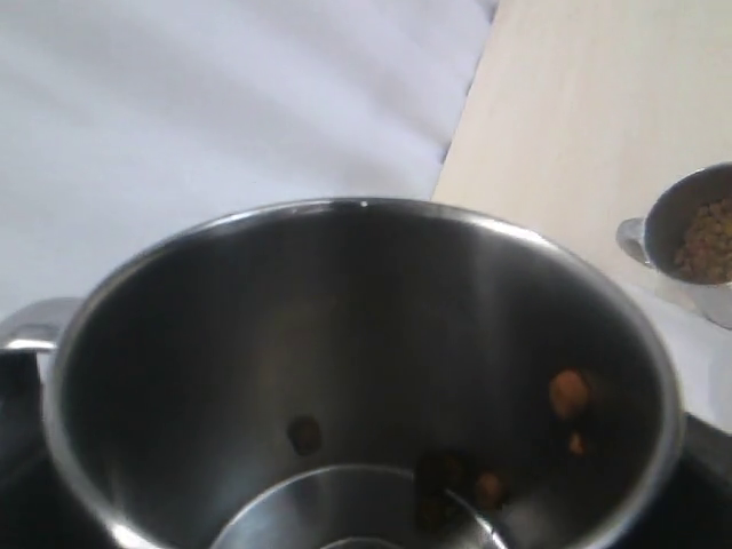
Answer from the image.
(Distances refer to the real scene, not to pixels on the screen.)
What's the as-the-crow-flies distance from the point at [686, 203] to the point at [211, 25]?
Answer: 418 mm
Judging by depth only, is the point at [211, 25] nearer to the viewer than the point at [686, 203]? (Y/N)
Answer: N
how far away is the point at [464, 273] from the camera in this shot
Answer: 116 mm
The point at [442, 156] or the point at [196, 118], farther from camera?
Answer: the point at [442, 156]
How far is the point at [579, 44] from me, looking through this camera?
Answer: 608 mm
Quick check: how far is the point at [579, 44] from the point at [442, 156]?
Answer: 189 mm
If I'm looking through this camera, how far away is the point at [39, 93]?
Answer: 432 mm
how far is the point at [196, 118] from the point at [464, 273] in real life
Answer: 443 mm
